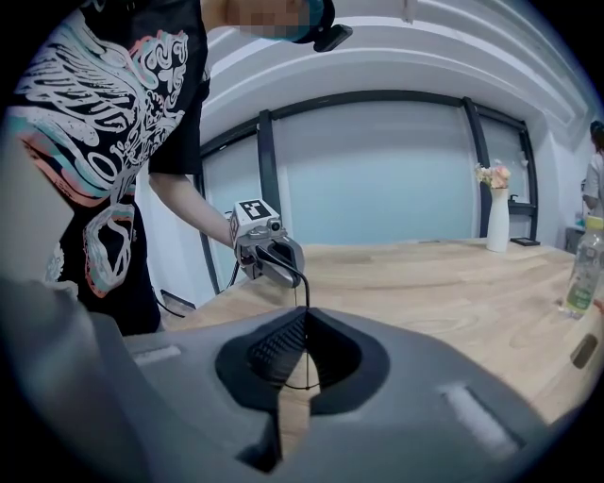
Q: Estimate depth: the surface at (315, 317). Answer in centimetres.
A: 9.4cm or so.
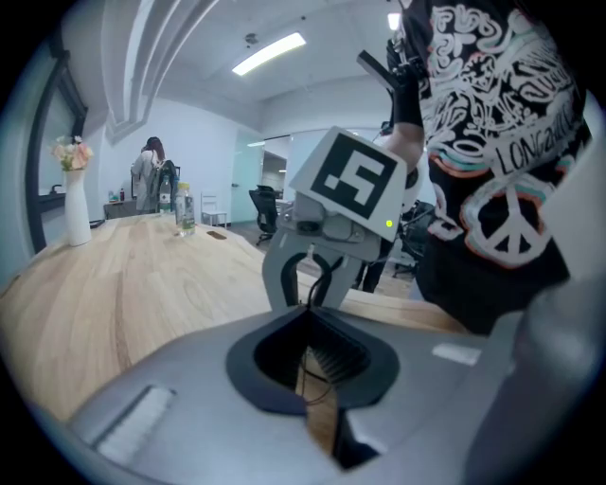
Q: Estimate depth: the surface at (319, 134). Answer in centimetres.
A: 289.4cm or so.
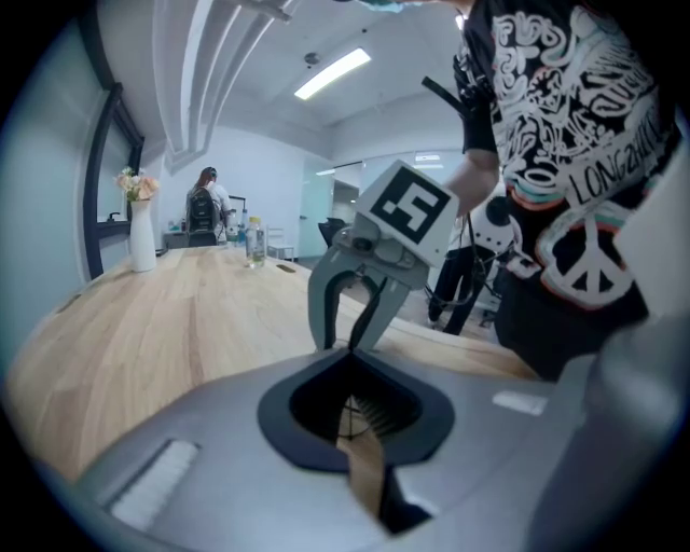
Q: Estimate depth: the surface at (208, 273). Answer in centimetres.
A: 41.9cm or so.
